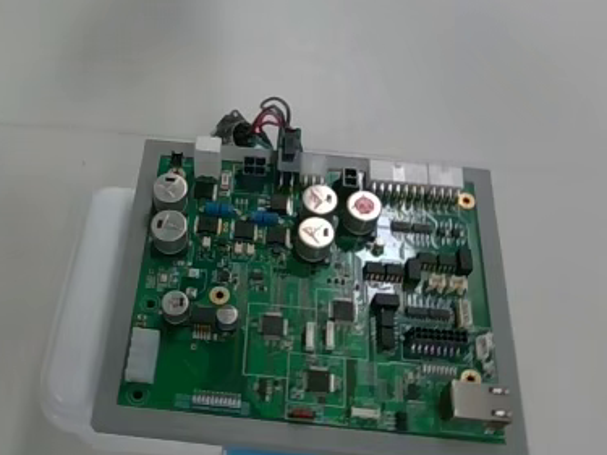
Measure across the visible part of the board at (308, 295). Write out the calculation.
Real span ≈ 17.0 cm
Edges: (138, 281), (490, 312)
Apparent span = √((490 − 138)² + (312 − 281)²) = 353 px
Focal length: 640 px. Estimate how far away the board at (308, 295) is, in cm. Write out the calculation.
Distance from the camera = focal length × real span / apparent span = 640 × 17.0 / 353 = 30.8 cm
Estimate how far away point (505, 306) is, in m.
0.31
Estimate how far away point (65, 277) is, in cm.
47.3
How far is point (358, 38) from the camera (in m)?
0.62
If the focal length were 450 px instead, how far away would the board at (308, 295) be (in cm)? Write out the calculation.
Distance from the camera = focal length × real span / apparent span = 450 × 17.0 / 353 = 21.7 cm
